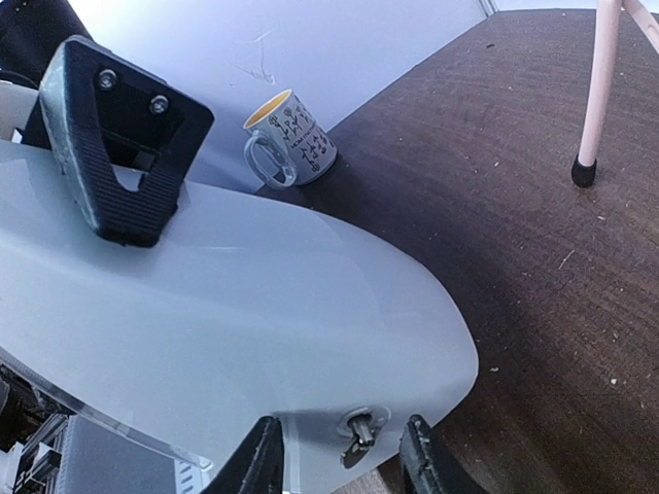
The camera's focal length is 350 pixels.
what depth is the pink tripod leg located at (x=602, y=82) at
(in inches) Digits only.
5.6
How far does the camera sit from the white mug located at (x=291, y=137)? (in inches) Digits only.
17.6
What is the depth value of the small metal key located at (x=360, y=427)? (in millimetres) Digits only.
99
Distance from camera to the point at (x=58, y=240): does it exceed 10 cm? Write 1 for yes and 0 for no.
0
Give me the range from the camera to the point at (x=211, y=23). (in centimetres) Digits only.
50.4
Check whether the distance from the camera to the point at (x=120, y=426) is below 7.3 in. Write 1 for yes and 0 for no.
1
